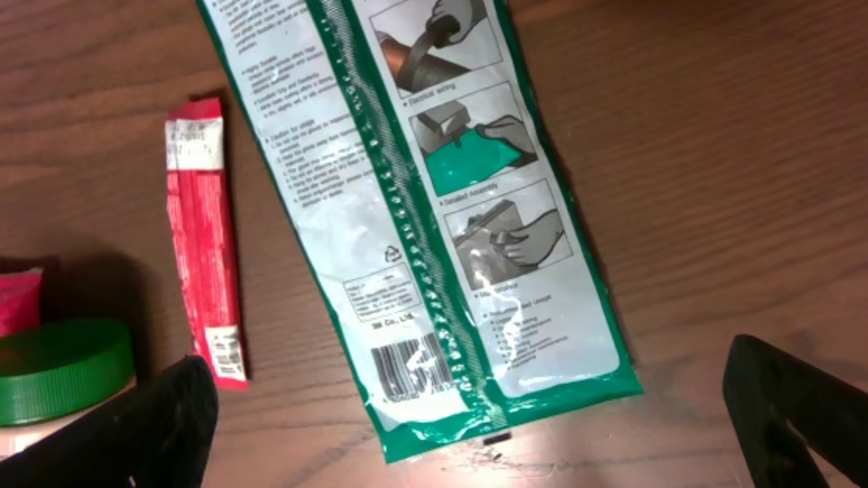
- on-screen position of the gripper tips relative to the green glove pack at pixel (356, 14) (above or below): Below.
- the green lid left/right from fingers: 18.6 cm left.
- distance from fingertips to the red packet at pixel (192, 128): 21.1 cm.
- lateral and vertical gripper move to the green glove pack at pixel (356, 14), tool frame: 4.6 cm left; 5.5 cm up.
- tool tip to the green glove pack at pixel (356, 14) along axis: 16.7 cm.
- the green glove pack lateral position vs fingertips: 4.6 cm left.
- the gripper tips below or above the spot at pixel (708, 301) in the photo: Below.
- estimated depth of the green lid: 22.3 cm.
